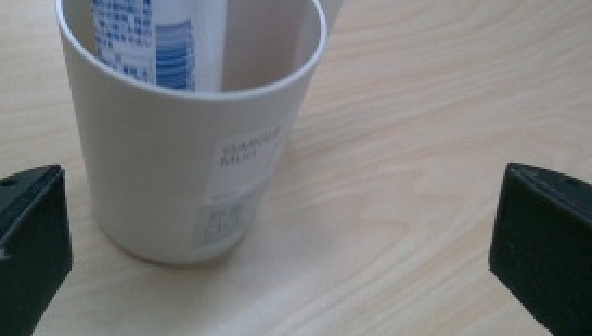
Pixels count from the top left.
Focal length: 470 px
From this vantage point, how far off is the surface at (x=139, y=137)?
It's about 116mm away.
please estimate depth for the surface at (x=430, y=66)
The surface at (x=430, y=66) sits about 317mm away.
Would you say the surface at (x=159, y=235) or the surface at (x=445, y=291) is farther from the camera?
The surface at (x=445, y=291) is more distant.
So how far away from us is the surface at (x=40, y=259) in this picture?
75mm, roughly.
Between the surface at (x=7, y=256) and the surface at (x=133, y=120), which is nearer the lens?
The surface at (x=7, y=256).
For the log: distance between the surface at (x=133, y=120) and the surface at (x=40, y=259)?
Roughly 46mm.
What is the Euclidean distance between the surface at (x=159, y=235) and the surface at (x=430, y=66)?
227mm or so.
